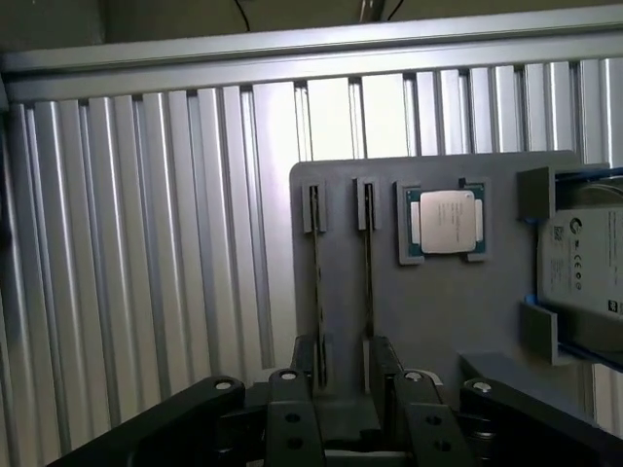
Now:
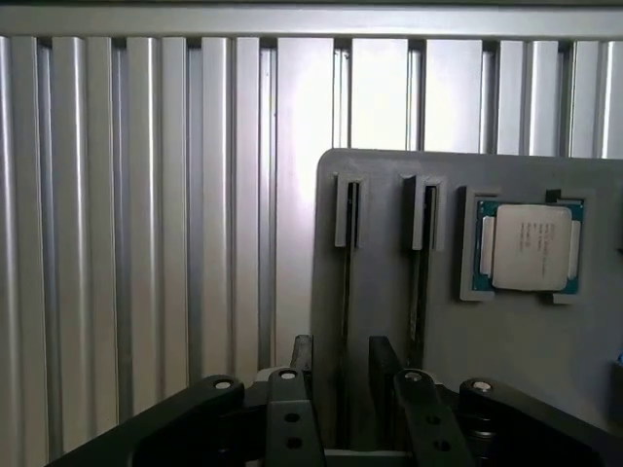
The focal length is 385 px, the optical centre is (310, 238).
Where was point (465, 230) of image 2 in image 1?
[399, 213]
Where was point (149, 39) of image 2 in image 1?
[159, 94]
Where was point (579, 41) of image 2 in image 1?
[473, 68]
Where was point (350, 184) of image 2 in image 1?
[311, 187]
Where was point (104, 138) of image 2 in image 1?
[131, 169]
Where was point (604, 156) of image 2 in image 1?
[500, 150]
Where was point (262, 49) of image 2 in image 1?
[242, 93]
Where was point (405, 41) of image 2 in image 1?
[346, 79]
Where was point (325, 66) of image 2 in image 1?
[289, 102]
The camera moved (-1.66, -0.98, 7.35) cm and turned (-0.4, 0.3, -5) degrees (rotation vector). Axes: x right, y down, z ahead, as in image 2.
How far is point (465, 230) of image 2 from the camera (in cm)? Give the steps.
Match in image 1: (399, 213)
Lens distortion: small
With the camera's turn undone = (399, 213) rotated by (0.4, -0.3, 5) degrees = (399, 218)
Shift in x = 399 - 465 = -66 px
Pixels from centre = 399 - 310 = 89 px
Depth = (focal length · move right - pixels from centre · move ahead) / shift = (385 · (-1.66) - 89 · 7.35) / (-66) = (-639.1 - 654.15) / (-66) = -1293.25 / (-66) = 19.6 cm
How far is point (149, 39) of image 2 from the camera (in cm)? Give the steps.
Match in image 1: (159, 94)
Lens distortion: small
With the camera's turn undone = (159, 94) rotated by (0.4, -0.3, 5) degrees = (170, 78)
Shift in y = 78 - 39 = 39 px
Pixels from centre = 78 - 238 = -160 px
Depth = (focal length · move down - pixels from centre · move ahead) / shift = (385 · (-0.98) - (-160) · 7.35) / 39 = (-377.3 - (-1176)) / 39 = 798.7 / 39 = 20.5 cm
